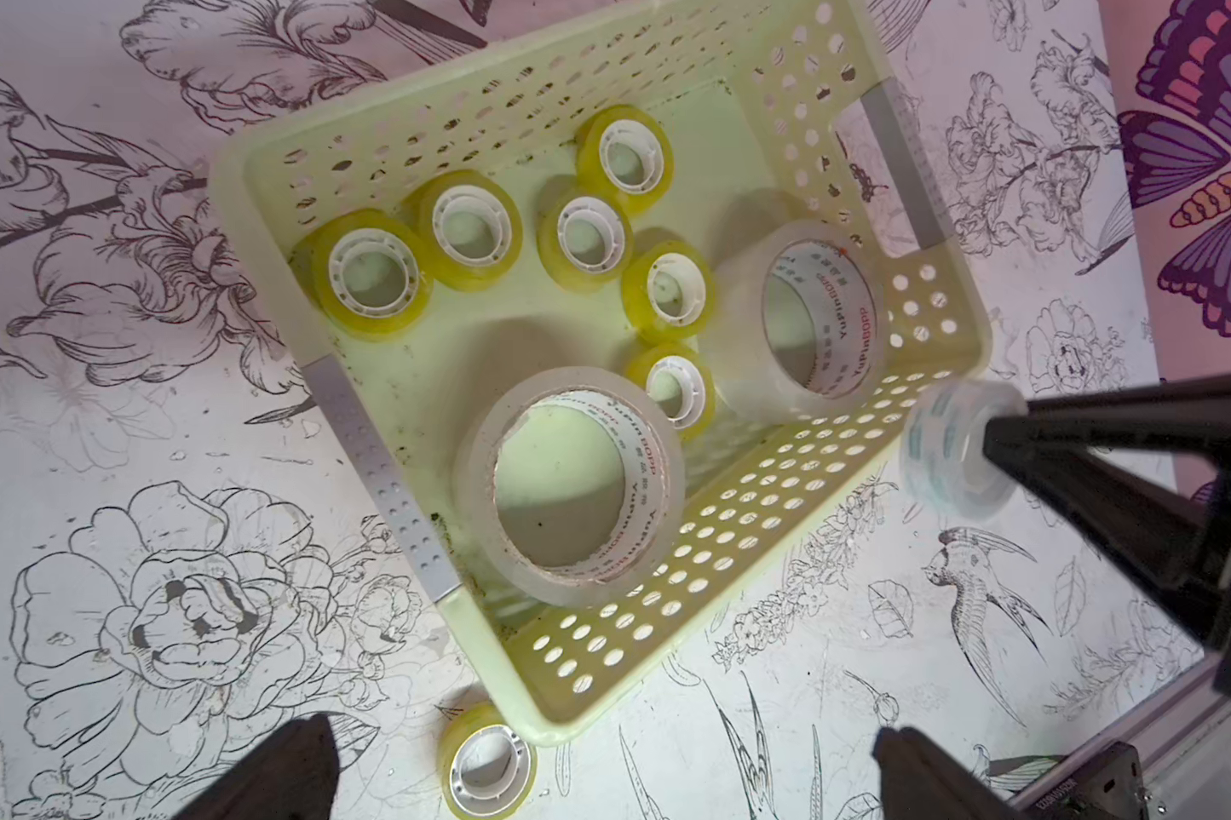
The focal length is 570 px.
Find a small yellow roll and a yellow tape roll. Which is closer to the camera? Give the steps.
Small yellow roll: pixel (617, 127), depth: about 29.2 cm
Yellow tape roll: pixel (486, 762), depth: about 26.4 cm
Comparison: 26.4 < 29.2
Answer: yellow tape roll
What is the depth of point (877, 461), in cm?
26.2
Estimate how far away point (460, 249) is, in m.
0.267
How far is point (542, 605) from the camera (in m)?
0.277
